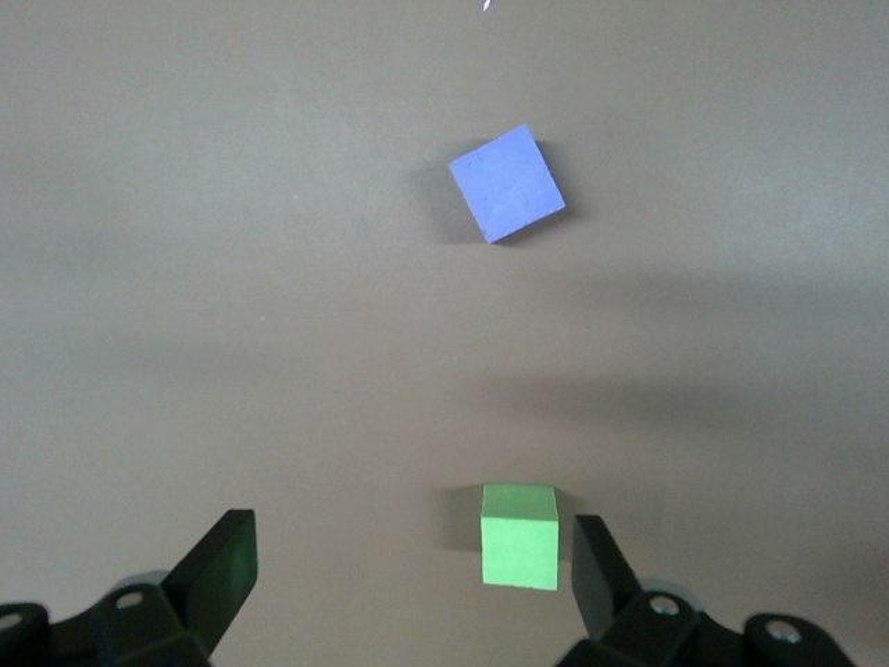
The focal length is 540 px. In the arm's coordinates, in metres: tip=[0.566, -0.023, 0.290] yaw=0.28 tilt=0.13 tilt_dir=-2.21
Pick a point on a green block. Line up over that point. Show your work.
Green block: pixel (518, 537)
Spot straight below the gripper: (472, 355)
Offset right in the image: about 0.039 m
Offset up in the image: about -0.134 m
Image right, in the arm's axes = (cos(yaw), sin(yaw)) = (cos(0.28), sin(0.28)) = (0.961, 0.276)
Image up, in the arm's axes = (-sin(yaw), cos(yaw)) = (-0.276, 0.961)
Move = offset right * image right + offset up * image up = 0.039 * (0.961, 0.276) + (-0.134) * (-0.276, 0.961) = (0.074, -0.118) m
Target = tip + move = (0.566, -0.023) + (0.074, -0.118) = (0.640, -0.141) m
Length of the move = sqrt(0.074^2 + (-0.118)^2) = 0.139 m
Already lined up (within 0.02 m)? 0.139 >= 0.02, so no
